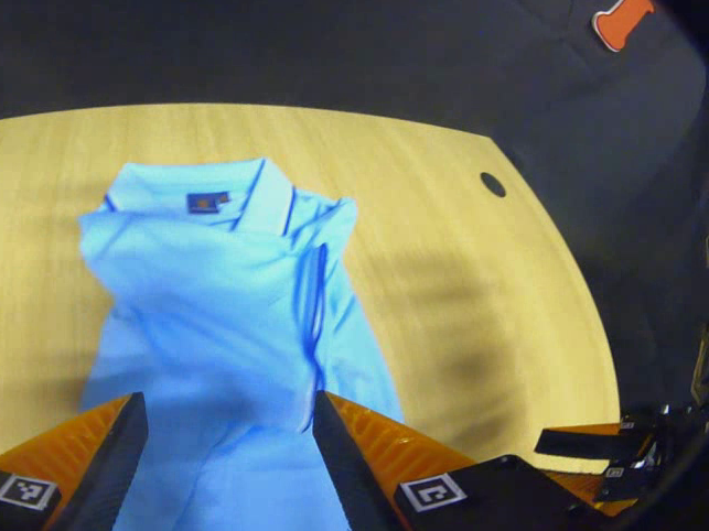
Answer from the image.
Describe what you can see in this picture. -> A partly folded light blue collared shirt lies on a pale wooden table with a dark background behind it, and black and orange gripper fingers show at the bottom.
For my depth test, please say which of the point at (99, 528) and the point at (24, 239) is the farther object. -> point at (24, 239)
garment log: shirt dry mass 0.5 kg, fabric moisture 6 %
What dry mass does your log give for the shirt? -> The log gives the shirt's dry mass as 0.5 kg.
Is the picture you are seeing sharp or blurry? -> The picture is somewhat soft and blurry.
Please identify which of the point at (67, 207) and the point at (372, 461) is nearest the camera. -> point at (372, 461)
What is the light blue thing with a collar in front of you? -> It is a light blue collared shirt.
